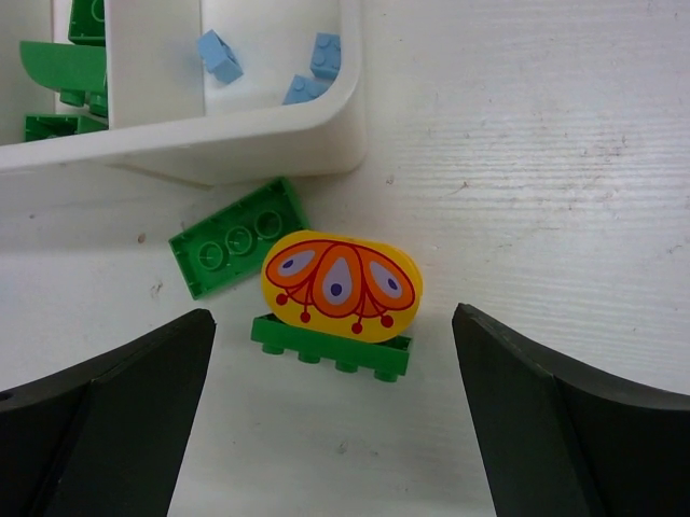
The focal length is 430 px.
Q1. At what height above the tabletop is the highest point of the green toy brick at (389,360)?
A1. Roughly 3.1 cm.

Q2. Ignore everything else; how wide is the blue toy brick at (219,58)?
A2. Roughly 1.3 cm.

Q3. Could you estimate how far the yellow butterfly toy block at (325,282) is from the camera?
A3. Roughly 16.4 cm.

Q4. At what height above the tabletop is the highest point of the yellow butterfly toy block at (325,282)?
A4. Roughly 3.2 cm.

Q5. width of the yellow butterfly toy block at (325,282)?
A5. Roughly 3.7 cm.

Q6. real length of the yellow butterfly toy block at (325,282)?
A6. Roughly 6.3 cm.

